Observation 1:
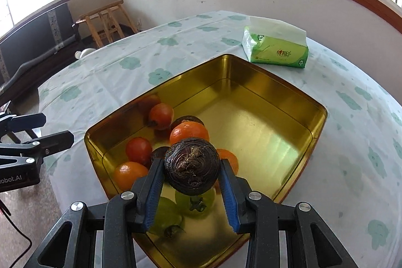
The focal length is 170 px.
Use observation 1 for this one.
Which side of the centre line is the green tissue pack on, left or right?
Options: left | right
right
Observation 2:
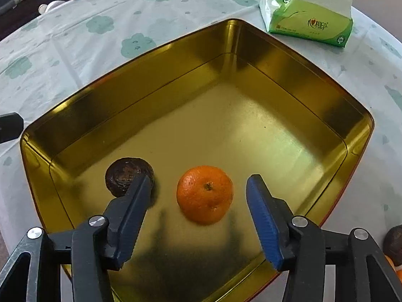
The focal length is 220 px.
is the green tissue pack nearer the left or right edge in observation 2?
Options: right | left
right
